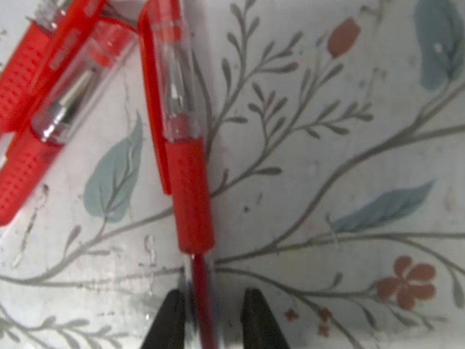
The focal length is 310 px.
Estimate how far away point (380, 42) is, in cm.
8.3
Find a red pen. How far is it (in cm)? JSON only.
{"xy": [165, 48], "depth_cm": 8.1}
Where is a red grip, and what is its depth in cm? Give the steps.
Position in the image: (187, 164)
Edges: (183, 141), (197, 253)
Size in pixels = sqrt((197 - 183)**2 + (253 - 141)**2) = 113 px
Real size ~ 3.0 cm
Distance = focal length * real size / size in pixels = 310 * 3.0 / 113 = 8.2 cm
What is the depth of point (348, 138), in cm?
8.7
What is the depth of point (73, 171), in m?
0.09
